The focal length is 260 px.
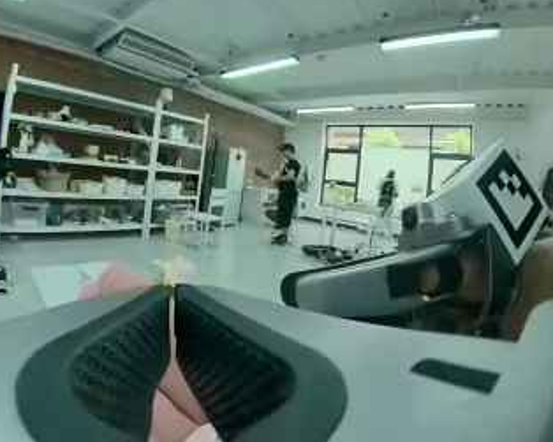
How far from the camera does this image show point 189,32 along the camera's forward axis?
302.9 cm

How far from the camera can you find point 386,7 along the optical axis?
2548 millimetres

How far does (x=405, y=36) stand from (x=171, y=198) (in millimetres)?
3935

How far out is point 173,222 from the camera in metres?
4.069

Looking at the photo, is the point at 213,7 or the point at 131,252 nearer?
the point at 213,7

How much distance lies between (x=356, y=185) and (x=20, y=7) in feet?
25.651

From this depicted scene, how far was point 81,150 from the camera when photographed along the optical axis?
305.5cm

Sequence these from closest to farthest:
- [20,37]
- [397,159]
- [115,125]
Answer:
[20,37] → [115,125] → [397,159]

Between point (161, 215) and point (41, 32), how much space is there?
3.442 m

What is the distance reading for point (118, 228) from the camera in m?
3.436

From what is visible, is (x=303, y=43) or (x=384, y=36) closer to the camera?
(x=384, y=36)

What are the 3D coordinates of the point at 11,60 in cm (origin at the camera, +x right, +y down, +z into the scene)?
(-332.3, -200.3, 184.9)

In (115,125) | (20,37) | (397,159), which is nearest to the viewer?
(20,37)

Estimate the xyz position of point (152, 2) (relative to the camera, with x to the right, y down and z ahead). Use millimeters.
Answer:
(-1119, -2250, 1936)

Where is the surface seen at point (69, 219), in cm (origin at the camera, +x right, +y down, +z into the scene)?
(-283.9, 11.7, 302.0)

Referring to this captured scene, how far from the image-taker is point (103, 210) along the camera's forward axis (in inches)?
135.07

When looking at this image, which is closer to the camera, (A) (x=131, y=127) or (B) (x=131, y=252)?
(B) (x=131, y=252)

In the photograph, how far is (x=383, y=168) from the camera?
7.018 meters

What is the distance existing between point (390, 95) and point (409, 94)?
416 millimetres

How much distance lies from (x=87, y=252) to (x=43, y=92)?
2219 millimetres

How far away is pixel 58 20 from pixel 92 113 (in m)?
1.530

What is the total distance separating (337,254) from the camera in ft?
14.769

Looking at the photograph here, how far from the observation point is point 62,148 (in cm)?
278.4
